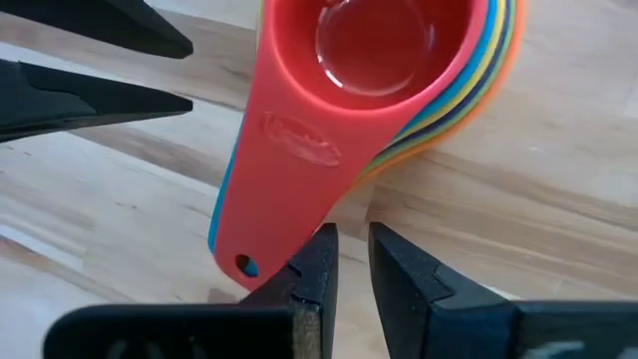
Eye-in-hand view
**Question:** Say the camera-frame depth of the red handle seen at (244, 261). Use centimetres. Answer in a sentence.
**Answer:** From the lens, the red handle seen at (244, 261) is about 12.1 centimeters away.

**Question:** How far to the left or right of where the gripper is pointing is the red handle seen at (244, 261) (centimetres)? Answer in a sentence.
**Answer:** The lateral shift required before the jaws line up with the red handle seen at (244, 261) is 4.0 centimeters left.

